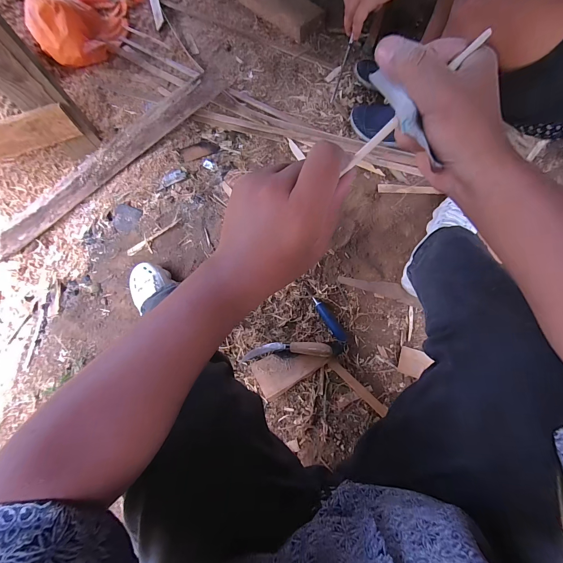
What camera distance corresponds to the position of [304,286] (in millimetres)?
737

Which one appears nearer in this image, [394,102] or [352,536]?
[394,102]

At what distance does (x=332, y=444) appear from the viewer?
600 millimetres

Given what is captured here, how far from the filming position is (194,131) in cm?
94.5

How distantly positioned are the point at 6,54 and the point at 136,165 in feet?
1.170

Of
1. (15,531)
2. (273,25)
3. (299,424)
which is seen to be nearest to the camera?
(15,531)

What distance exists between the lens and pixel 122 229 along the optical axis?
2.906ft

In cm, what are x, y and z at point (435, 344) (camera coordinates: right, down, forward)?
(20.2, 8.3, 38.0)

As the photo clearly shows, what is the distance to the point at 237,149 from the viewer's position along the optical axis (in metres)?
0.906

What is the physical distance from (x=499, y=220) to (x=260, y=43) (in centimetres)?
123.1

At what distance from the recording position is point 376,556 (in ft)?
0.803

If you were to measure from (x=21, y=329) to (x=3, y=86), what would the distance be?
77.7cm

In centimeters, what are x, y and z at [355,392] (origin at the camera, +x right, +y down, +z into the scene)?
(16.3, 24.1, 63.6)

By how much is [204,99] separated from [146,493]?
100.7cm

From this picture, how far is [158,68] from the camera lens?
1.088 m

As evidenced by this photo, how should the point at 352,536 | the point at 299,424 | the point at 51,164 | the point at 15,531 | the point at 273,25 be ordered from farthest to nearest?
1. the point at 273,25
2. the point at 51,164
3. the point at 299,424
4. the point at 352,536
5. the point at 15,531

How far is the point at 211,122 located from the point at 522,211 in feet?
3.168

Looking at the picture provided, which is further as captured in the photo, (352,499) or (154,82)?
(154,82)

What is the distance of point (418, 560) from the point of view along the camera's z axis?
22.5 centimetres

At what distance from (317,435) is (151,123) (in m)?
1.014

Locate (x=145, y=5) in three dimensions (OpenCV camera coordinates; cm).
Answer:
(-59.2, -120.2, 125.8)

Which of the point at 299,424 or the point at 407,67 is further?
the point at 299,424

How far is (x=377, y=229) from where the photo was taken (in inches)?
31.04
